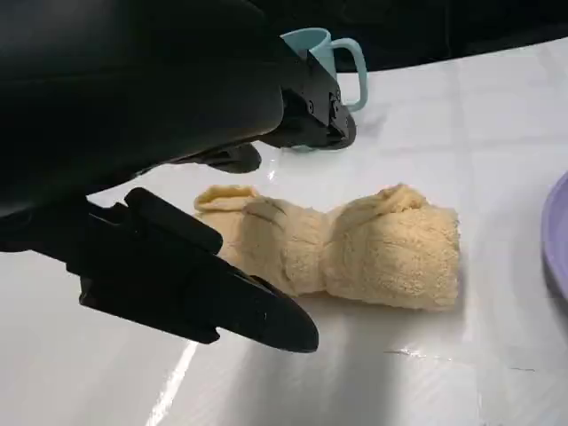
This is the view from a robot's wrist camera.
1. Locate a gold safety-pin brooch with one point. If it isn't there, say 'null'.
null
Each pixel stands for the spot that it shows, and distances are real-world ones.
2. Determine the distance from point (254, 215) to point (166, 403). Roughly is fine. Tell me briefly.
Approximately 13 centimeters.
